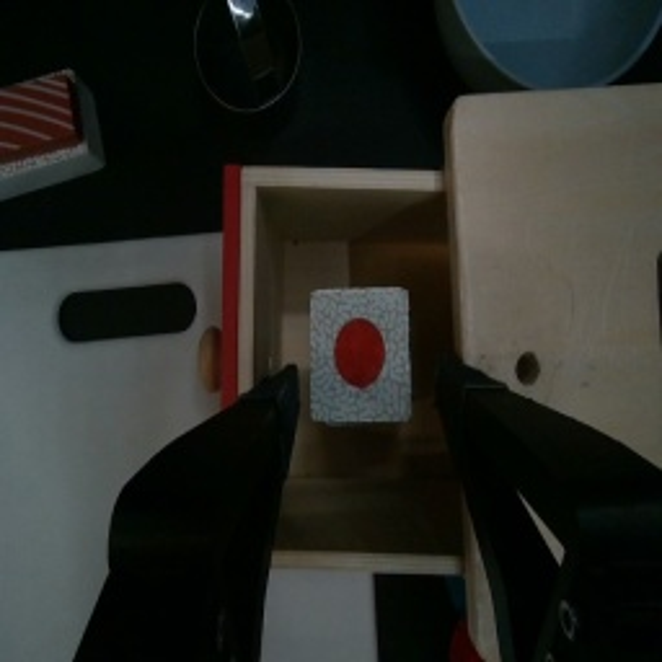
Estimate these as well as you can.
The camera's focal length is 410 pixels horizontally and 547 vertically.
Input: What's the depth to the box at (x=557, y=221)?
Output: Roughly 5.8 in.
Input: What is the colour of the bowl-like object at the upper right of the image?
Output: Light blue
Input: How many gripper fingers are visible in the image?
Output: Two gripper fingers
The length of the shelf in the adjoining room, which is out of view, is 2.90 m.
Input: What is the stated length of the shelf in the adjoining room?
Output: 2.90 m
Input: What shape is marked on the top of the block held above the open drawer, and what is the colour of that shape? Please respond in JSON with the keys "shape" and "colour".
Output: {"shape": "oval", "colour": "red"}
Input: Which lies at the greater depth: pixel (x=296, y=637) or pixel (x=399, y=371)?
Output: Pixel (x=296, y=637).
